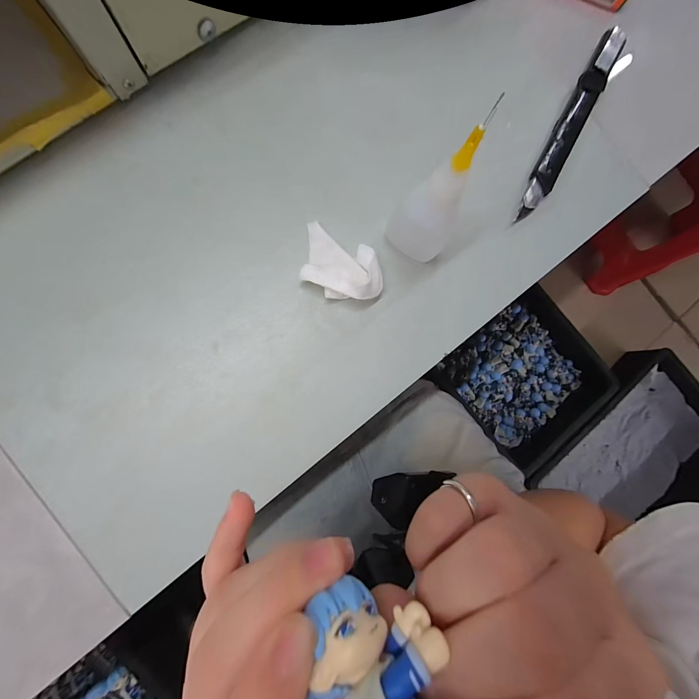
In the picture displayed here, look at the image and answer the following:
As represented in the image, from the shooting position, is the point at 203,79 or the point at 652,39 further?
the point at 652,39

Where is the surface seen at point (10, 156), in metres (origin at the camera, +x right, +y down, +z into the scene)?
(-0.179, -0.102, 0.166)

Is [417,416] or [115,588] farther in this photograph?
[417,416]

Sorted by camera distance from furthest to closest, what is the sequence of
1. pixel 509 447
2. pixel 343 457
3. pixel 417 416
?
1. pixel 509 447
2. pixel 417 416
3. pixel 343 457

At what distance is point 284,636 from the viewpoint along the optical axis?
8.2 cm

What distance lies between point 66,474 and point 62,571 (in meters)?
0.048

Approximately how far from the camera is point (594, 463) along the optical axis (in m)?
0.949

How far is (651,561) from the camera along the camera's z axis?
0.197 meters

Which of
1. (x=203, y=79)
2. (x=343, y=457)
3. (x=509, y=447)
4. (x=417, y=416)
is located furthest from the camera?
(x=509, y=447)

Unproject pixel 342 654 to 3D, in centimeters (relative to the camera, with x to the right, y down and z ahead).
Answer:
(-0.2, 7.9, 8.1)

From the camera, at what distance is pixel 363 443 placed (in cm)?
32.3

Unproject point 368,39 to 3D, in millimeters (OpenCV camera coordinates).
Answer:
(13, -205, 208)

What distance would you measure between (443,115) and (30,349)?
28.1 centimetres

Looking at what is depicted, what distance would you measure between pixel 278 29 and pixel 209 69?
0.054m

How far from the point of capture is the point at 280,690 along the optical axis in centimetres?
7.5

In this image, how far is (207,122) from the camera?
18.8 centimetres

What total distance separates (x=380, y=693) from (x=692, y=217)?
4.509ft

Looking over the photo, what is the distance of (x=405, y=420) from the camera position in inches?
14.21

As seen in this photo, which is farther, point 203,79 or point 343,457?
point 343,457

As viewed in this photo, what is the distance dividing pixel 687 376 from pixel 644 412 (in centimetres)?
14.6

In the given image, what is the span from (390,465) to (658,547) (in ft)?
0.701

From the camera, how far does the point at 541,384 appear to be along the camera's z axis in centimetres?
92.7

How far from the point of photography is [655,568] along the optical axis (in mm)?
192
